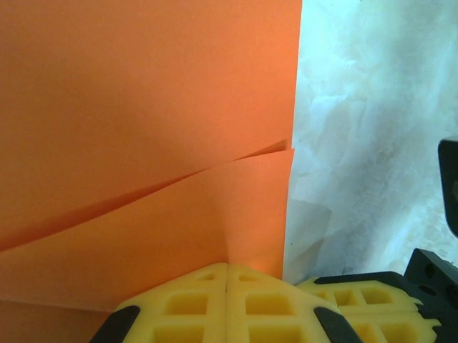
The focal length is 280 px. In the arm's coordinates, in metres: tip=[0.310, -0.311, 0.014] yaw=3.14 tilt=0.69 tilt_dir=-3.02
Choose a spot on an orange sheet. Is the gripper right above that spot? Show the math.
Orange sheet: pixel (129, 96)
Where the gripper would land: (223, 274)
Gap right in the picture ≈ -0.024 m
Gap up in the picture ≈ 0.059 m
Picture right, in the arm's axes = (cos(yaw), sin(yaw)) = (cos(3.14), sin(3.14)) = (-1.000, 0.002)
Picture up, in the arm's axes = (-sin(yaw), cos(yaw)) = (-0.002, -1.000)
Move = gap right * picture right + gap up * picture up = -0.024 * (-1.000, 0.002) + 0.059 * (-0.002, -1.000) = (0.024, -0.059) m
New position = tip + move = (0.310, -0.311) + (0.024, -0.059) = (0.334, -0.370) m
Distance to move = sqrt(0.024^2 + (-0.059)^2) = 0.064 m
Lined up (within 0.02 m)? 0.064 >= 0.02, so no
